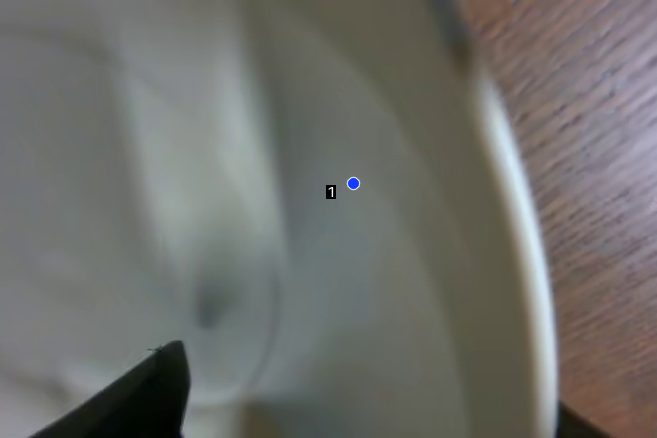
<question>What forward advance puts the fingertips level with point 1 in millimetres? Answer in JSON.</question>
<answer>{"answer_mm": 9}</answer>
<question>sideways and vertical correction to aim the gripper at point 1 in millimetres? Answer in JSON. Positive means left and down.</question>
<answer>{"left_mm": -9, "down_mm": -42}</answer>
